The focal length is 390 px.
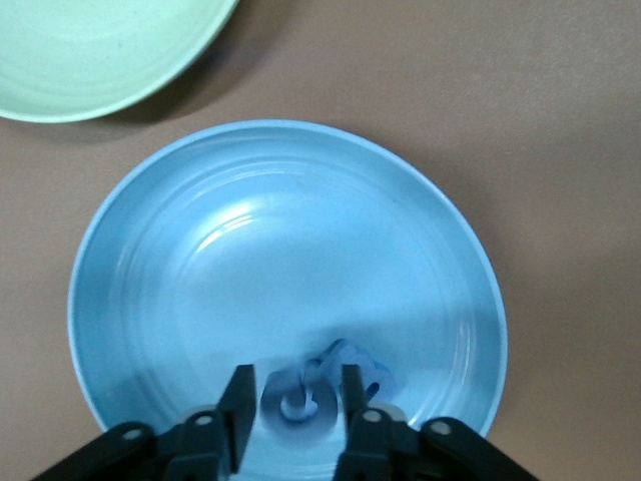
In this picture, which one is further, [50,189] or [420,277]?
[50,189]

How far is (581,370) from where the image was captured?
0.187 meters

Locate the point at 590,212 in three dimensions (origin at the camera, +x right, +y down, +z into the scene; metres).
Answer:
(0.121, -0.013, 0.173)

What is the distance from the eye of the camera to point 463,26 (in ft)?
0.543

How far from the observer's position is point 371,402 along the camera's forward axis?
0.178 meters

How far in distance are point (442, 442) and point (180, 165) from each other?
0.145 m

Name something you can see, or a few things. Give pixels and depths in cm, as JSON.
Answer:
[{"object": "blue letter", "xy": [295, 406], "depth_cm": 16.5}, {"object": "blue plate", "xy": [285, 200], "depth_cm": 17.9}]

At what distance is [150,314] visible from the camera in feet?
0.638

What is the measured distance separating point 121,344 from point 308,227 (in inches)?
4.35

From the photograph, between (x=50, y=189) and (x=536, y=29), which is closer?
(x=536, y=29)

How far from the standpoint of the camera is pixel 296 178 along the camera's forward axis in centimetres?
17.5

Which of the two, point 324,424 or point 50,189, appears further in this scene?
point 50,189

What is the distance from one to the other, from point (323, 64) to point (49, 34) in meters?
0.132

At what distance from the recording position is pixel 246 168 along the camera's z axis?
0.175m

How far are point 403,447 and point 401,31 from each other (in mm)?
162

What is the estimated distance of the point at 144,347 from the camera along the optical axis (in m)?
0.196

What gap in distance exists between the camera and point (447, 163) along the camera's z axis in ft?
0.579

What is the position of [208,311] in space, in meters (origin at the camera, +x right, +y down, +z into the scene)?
(-0.057, 0.035, 0.195)
